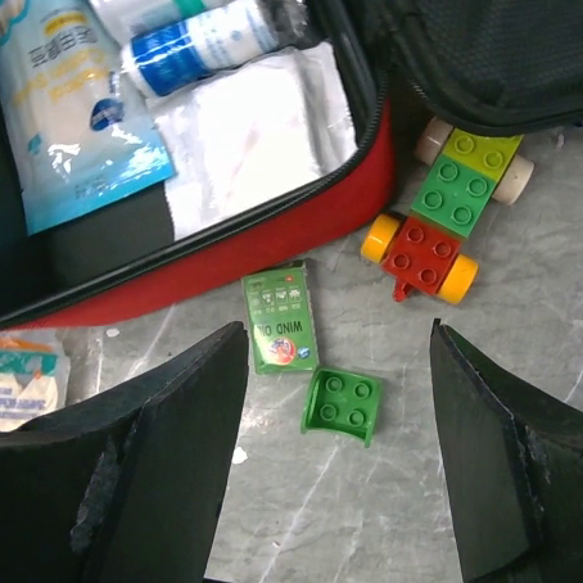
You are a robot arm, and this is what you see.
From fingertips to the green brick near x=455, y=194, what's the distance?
13.1 cm
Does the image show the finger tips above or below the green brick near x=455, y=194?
below
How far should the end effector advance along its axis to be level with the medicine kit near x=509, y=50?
12.1 cm
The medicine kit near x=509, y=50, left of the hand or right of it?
right
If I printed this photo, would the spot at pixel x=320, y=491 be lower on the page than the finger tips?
yes
